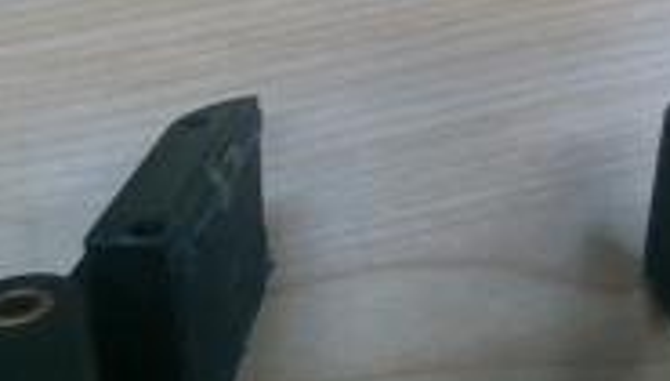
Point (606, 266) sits 106 mm from the camera.
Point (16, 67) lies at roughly 123 mm from the camera.
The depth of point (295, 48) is 122 mm.
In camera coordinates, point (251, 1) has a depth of 126 mm.
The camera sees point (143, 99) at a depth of 120 mm.
